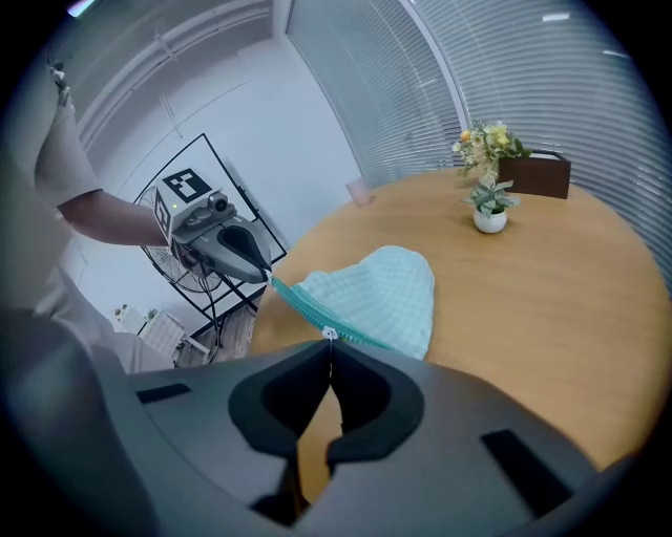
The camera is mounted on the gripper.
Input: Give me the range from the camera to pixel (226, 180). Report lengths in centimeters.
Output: 113.6 cm
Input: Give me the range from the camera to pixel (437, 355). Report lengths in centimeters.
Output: 14.5 cm
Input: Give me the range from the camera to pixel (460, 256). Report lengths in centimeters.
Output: 22.4 cm
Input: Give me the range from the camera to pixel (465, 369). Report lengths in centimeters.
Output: 11.9 cm
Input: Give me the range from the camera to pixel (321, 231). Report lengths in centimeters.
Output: 58.3 cm
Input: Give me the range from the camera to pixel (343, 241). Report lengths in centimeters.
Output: 43.9 cm
